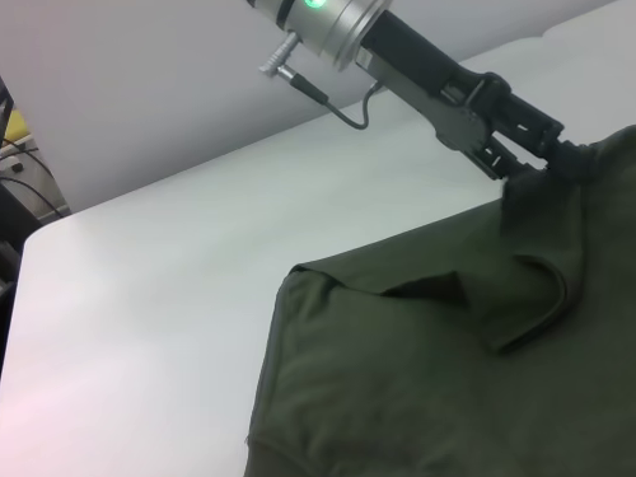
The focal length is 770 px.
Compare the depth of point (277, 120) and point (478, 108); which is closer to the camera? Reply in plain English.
It's point (478, 108).

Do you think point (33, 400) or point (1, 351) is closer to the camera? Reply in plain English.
Point (33, 400) is closer to the camera.

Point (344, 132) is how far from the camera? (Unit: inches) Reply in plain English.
Point (344, 132) sits about 30.3 inches away.

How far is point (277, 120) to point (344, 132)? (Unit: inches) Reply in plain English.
Straight line: 4.3 inches.

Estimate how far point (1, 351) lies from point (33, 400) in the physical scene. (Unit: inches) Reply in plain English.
They're about 7.7 inches apart.

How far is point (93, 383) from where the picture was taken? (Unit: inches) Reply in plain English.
I'd say 20.4 inches.

